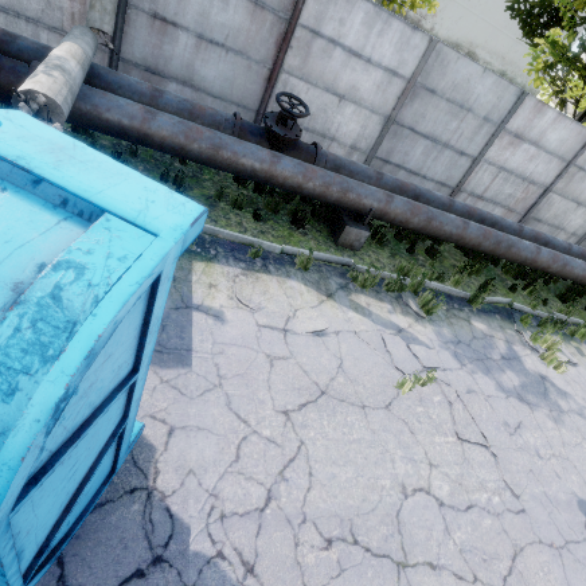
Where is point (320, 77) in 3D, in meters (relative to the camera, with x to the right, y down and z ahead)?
(0.64, -4.62, 9.35)

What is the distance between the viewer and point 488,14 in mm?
64970

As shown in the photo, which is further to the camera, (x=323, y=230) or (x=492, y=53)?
(x=492, y=53)

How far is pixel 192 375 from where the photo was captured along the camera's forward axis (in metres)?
5.15

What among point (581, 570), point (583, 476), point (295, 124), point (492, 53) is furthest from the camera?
point (492, 53)

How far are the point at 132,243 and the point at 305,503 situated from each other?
11.5ft

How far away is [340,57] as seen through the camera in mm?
9111

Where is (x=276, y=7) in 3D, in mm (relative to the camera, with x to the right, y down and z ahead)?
(-273, -5427, 8418)

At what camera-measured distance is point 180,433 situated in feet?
15.0

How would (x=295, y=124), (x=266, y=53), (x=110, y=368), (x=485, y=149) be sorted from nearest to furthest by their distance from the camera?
1. (x=110, y=368)
2. (x=295, y=124)
3. (x=266, y=53)
4. (x=485, y=149)

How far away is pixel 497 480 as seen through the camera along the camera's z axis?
5.72 m

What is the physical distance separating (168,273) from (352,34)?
27.8ft

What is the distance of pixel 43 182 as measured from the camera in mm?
2265

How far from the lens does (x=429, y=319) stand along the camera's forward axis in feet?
26.5

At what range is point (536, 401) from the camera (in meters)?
7.49

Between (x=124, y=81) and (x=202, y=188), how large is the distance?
2.01 meters

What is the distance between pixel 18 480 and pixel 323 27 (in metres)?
9.34

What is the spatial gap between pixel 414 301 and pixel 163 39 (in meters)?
6.92

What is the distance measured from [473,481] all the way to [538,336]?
15.4ft

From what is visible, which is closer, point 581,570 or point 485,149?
point 581,570

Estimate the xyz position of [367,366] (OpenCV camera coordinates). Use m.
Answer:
(1.16, 1.12, 6.42)

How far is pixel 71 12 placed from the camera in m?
8.16

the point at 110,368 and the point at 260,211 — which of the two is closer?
the point at 110,368
